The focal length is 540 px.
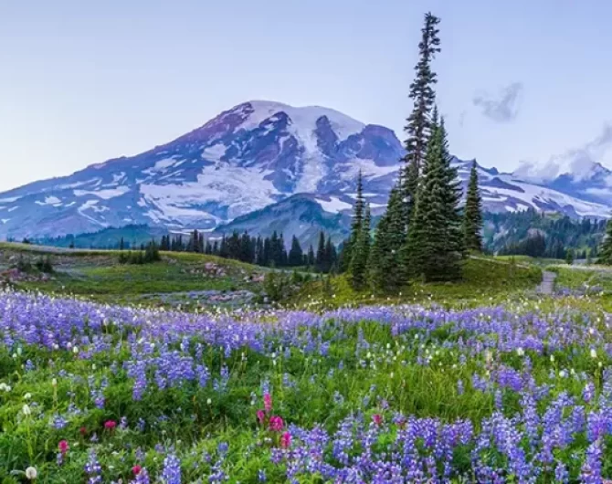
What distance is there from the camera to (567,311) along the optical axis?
461 inches

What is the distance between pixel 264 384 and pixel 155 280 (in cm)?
5049

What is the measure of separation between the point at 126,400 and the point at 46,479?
150cm

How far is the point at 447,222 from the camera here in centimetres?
3353

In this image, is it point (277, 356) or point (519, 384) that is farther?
point (277, 356)

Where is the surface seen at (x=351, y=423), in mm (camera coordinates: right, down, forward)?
(399, 1602, 4750)

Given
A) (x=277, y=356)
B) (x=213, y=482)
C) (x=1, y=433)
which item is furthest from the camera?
(x=277, y=356)

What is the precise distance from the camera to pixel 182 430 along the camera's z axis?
5328mm

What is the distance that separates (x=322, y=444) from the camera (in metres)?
4.35

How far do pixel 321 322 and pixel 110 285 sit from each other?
1646 inches

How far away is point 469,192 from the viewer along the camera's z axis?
5666 cm

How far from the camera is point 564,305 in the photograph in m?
13.6

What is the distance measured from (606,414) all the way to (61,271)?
5788cm

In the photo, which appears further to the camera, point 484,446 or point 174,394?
point 174,394

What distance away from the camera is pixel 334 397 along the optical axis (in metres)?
5.93

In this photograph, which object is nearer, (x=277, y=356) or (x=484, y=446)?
(x=484, y=446)

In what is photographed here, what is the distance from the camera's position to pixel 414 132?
48.2 m

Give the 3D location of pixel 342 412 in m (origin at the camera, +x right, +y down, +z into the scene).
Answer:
(0.37, 1.77, 5.58)

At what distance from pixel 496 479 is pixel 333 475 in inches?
45.7

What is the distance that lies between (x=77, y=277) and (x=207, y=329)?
47992mm

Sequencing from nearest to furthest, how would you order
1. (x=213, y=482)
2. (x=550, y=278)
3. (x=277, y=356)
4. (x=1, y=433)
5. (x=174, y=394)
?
1. (x=213, y=482)
2. (x=1, y=433)
3. (x=174, y=394)
4. (x=277, y=356)
5. (x=550, y=278)

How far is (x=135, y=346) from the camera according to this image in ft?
23.0

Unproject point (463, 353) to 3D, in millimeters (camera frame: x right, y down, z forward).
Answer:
(2401, 1705, 8195)
